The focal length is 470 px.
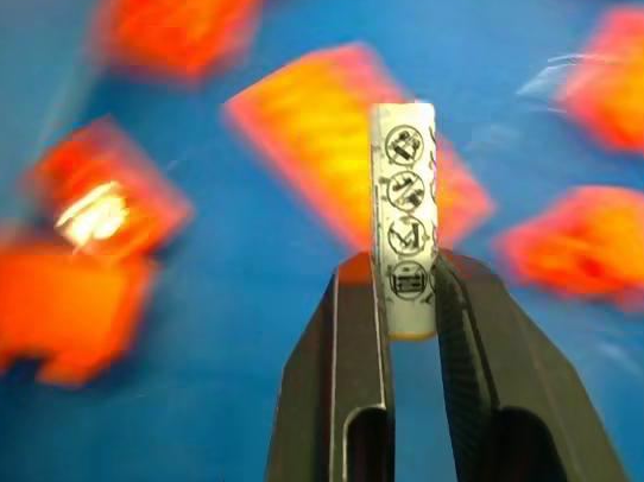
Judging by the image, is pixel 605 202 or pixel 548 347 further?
pixel 605 202

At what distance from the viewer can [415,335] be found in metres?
0.09

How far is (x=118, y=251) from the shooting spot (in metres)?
0.12

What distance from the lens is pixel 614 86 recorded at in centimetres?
17.0

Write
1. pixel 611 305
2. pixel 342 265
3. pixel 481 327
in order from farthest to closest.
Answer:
pixel 611 305 → pixel 342 265 → pixel 481 327

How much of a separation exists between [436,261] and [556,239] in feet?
0.21

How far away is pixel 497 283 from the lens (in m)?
0.08

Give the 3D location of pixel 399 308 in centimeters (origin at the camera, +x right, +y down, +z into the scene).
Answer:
(1.5, 1.3, 9.3)

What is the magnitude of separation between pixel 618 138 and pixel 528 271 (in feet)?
0.23

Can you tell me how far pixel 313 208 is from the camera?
0.416 ft

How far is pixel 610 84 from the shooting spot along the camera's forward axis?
0.17m

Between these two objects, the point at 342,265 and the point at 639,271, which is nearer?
the point at 342,265

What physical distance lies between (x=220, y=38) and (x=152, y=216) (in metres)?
0.06

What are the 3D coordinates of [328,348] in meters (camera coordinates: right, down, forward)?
(0.001, 0.015, 0.067)

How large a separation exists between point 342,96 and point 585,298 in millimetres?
94

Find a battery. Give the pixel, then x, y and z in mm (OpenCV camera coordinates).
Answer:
[404, 230], at (17, -2, 95)

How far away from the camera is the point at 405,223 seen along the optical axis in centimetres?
9.5

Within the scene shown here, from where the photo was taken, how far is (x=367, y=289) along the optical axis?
0.266 feet
